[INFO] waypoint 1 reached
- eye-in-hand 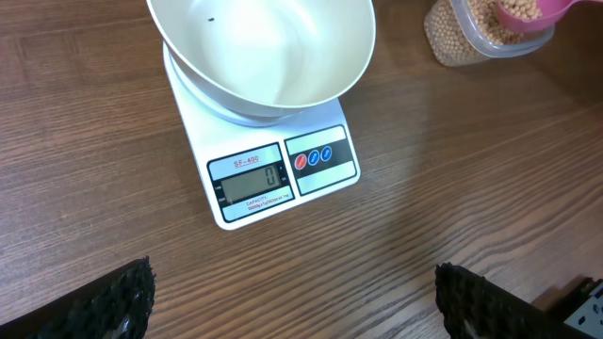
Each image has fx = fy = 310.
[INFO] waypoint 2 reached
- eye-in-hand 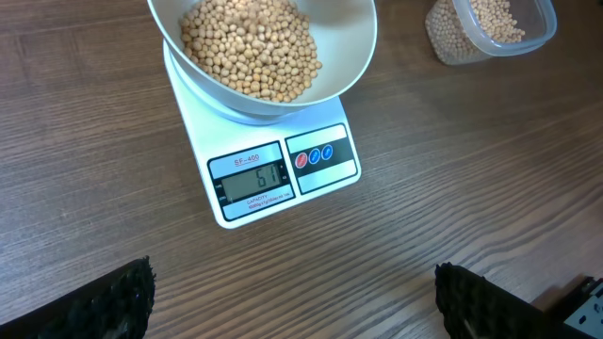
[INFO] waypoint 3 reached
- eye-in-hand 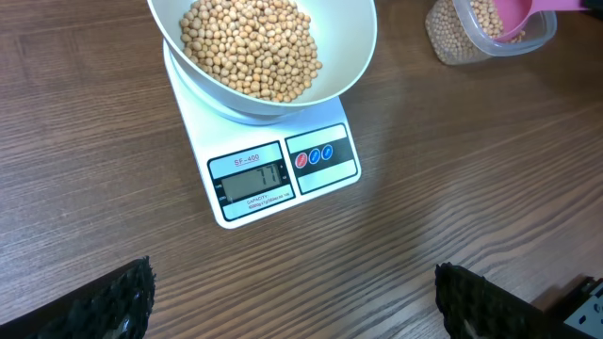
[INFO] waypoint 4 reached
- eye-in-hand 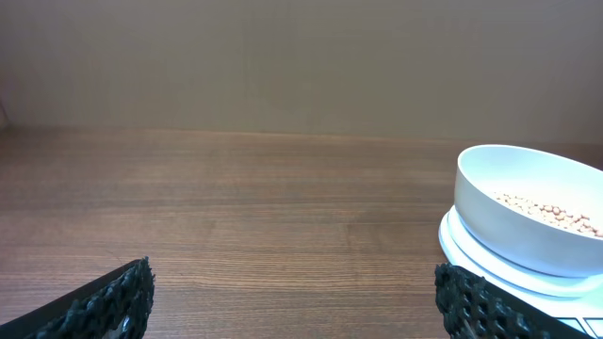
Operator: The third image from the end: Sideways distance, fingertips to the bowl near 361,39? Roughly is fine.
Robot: Right 48 mm.
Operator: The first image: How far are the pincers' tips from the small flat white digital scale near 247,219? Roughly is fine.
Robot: Roughly 177 mm.
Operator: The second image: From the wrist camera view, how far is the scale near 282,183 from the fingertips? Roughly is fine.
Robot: Roughly 187 mm.
